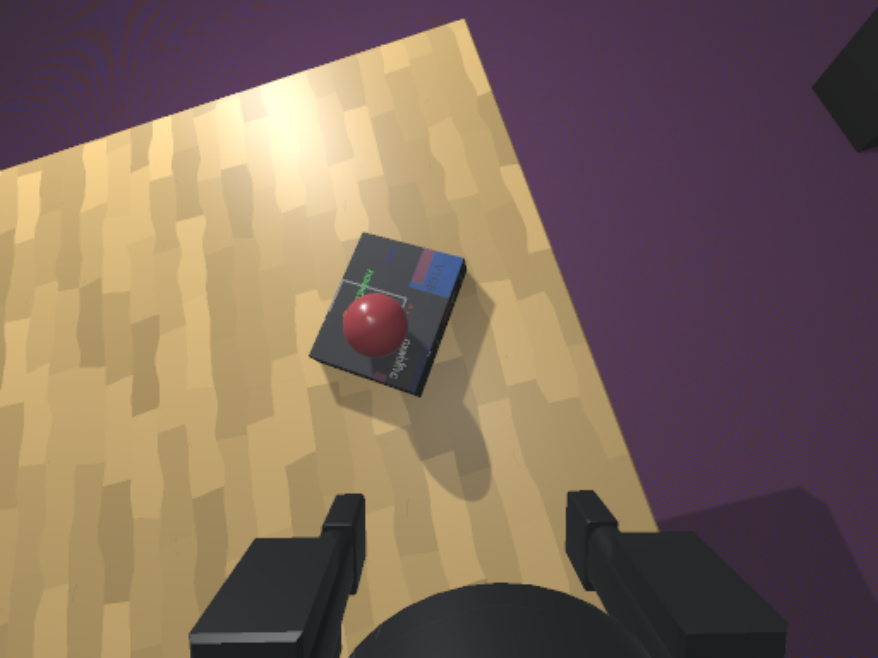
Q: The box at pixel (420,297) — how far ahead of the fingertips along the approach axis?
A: The box at pixel (420,297): 11.1 in.
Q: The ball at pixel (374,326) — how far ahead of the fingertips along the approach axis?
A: The ball at pixel (374,326): 8.6 in.
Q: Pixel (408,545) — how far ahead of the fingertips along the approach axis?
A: Pixel (408,545): 8.8 in.
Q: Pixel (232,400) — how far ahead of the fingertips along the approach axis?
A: Pixel (232,400): 11.9 in.
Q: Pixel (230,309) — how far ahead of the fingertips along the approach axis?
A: Pixel (230,309): 13.5 in.
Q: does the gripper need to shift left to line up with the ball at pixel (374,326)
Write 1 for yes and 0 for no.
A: 1
